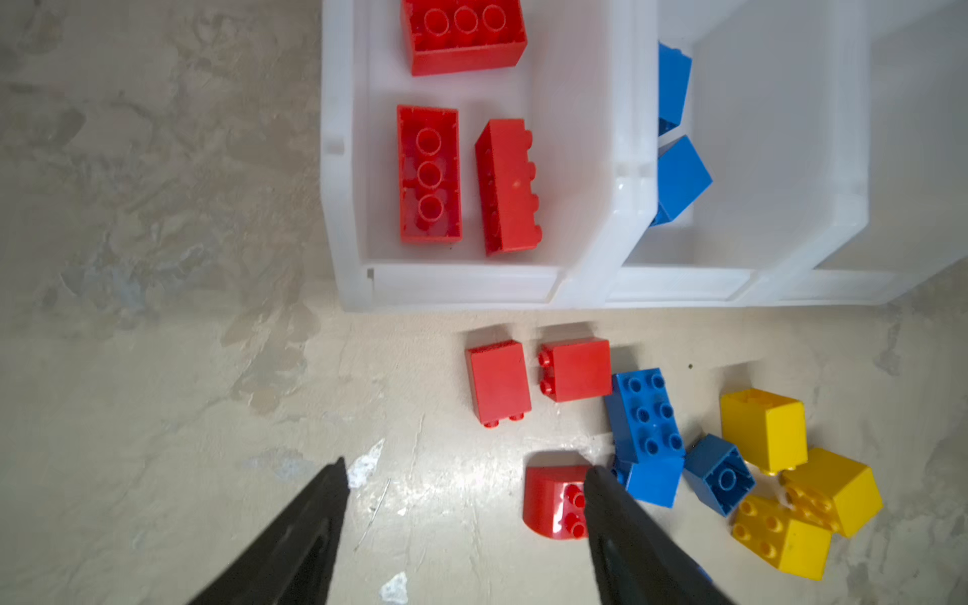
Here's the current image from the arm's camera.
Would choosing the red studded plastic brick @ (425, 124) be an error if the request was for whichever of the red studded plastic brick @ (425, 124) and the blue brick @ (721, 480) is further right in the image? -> yes
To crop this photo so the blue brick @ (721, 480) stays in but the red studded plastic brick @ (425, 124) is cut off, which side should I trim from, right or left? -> left
